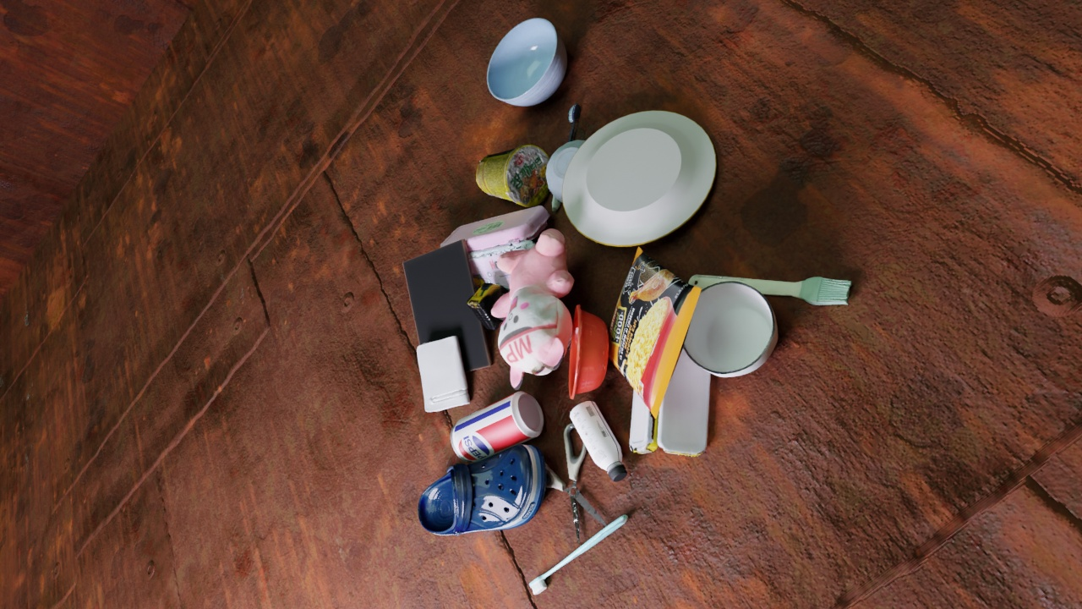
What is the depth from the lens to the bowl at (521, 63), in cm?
131.6
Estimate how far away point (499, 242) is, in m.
1.22
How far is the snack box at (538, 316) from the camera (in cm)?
117.8
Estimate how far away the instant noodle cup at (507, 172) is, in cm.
127.2
